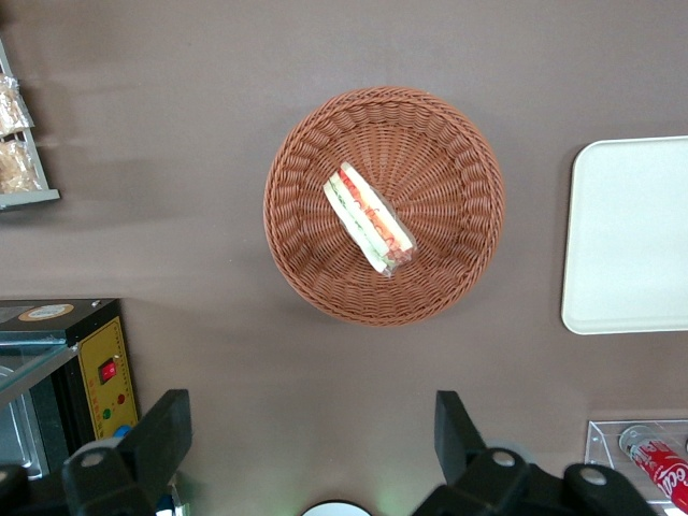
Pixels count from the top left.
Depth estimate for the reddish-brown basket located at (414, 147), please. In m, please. 0.530 m.
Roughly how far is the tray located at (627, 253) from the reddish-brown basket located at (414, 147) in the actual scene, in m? 0.329 m.
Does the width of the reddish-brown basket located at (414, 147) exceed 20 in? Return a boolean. False
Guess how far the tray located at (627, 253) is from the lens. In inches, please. 22.3 in.
